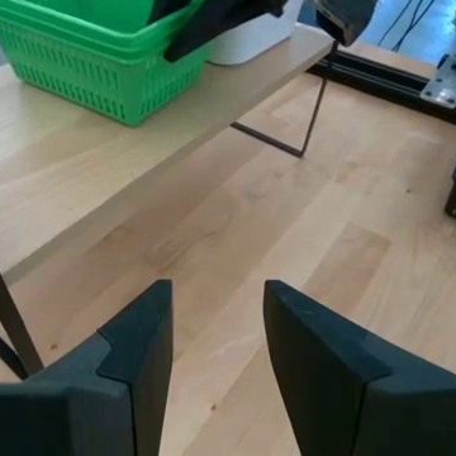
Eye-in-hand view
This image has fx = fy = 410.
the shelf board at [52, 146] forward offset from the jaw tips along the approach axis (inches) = 7.3
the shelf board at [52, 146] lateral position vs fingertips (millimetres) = 98 left
